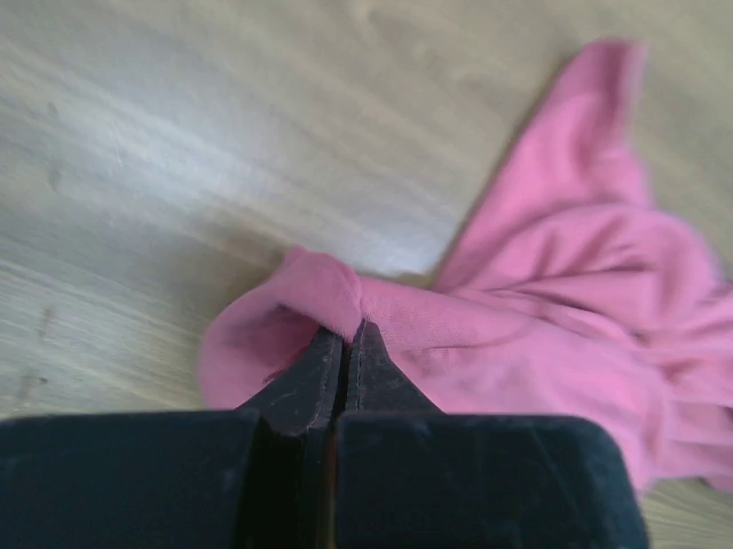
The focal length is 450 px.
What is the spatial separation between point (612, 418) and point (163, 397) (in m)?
0.249

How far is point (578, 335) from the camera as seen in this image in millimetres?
251

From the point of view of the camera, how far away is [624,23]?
0.258 metres

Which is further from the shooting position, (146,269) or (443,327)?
(443,327)

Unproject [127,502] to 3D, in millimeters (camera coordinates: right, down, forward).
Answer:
(-17, 15, 31)

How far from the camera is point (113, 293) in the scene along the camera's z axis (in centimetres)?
19.1

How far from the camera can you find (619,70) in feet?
0.785

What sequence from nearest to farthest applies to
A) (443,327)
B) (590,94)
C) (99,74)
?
1. (99,74)
2. (443,327)
3. (590,94)

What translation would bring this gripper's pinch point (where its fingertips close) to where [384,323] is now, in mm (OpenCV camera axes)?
(13, 4, 64)

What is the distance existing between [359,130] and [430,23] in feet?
0.215

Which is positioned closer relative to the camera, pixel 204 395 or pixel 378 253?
pixel 204 395

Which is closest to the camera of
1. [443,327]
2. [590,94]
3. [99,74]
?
[99,74]

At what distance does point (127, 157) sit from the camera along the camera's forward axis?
0.186 metres

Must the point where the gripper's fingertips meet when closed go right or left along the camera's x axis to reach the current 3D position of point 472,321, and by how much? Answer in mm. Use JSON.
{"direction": "right", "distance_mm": 58}

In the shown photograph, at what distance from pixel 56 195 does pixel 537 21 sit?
0.818ft

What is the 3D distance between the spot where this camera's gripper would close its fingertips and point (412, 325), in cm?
7.4

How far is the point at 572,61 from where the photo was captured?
247 millimetres

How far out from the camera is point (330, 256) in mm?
215

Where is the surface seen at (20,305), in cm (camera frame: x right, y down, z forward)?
(-14.2, 1.0, 18.0)

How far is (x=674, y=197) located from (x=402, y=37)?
0.206 metres

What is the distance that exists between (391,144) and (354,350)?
0.456ft

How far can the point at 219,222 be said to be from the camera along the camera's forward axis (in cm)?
20.1

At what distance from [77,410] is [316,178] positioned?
0.147m

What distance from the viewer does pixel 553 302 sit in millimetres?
250

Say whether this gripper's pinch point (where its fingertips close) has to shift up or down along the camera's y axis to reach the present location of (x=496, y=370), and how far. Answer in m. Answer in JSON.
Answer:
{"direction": "down", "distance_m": 0.031}

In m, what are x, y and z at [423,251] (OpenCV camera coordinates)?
(0.028, -0.016, 0.235)
